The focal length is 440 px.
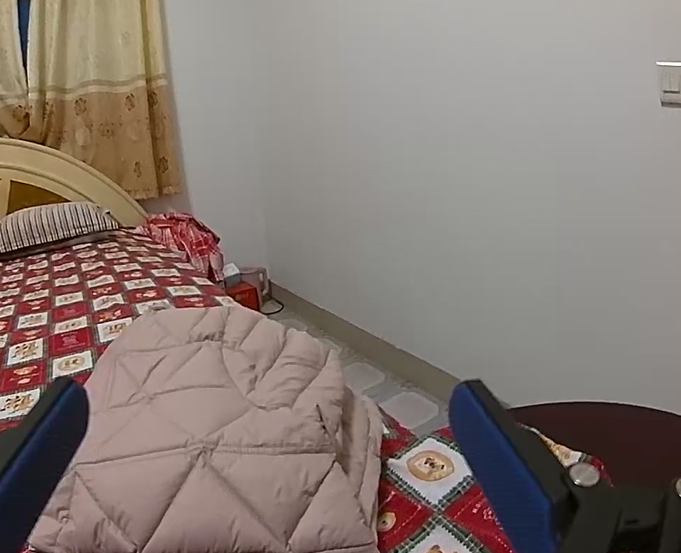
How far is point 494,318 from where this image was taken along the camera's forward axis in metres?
1.348

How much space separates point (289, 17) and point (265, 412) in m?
1.912

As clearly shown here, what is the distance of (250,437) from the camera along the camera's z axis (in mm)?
320

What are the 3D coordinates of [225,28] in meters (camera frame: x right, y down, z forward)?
(-0.572, -1.330, 2.008)

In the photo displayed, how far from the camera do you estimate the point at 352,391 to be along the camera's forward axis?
439 millimetres

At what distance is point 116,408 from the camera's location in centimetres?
34.8

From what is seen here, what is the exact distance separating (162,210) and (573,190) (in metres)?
1.816

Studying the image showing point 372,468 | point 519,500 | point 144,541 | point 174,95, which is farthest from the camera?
point 174,95

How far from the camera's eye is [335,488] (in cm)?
30.5

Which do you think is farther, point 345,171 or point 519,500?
point 345,171

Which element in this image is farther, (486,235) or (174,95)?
(174,95)

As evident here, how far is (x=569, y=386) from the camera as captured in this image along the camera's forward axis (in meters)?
1.159

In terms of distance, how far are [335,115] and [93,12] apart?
126.7 centimetres

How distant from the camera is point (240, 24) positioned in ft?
6.718

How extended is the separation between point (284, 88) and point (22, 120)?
4.096 feet

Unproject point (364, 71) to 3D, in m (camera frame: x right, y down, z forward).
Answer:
(0.114, -0.760, 1.512)

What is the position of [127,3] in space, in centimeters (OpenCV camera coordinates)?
(-97.6, -133.0, 162.1)

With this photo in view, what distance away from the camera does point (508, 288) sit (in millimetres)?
1276

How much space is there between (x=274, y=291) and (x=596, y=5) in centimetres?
210.1

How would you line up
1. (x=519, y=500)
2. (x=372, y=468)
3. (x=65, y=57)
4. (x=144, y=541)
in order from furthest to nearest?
(x=65, y=57), (x=372, y=468), (x=144, y=541), (x=519, y=500)

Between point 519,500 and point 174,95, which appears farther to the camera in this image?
point 174,95

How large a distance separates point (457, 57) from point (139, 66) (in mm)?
1463

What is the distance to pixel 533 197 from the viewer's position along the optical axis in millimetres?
1133
